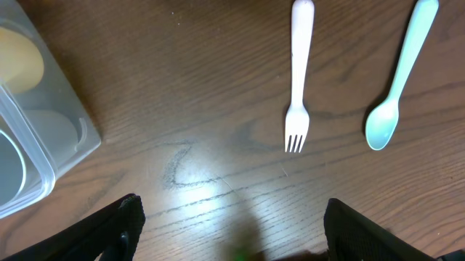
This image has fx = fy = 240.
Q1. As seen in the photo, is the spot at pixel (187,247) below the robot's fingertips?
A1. yes

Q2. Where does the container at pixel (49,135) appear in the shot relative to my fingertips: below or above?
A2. above

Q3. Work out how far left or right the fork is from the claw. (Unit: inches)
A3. 2.8 to the right

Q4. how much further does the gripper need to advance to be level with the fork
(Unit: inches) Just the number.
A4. 6.4

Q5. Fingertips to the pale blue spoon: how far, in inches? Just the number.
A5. 9.1

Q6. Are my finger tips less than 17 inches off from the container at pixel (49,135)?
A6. yes

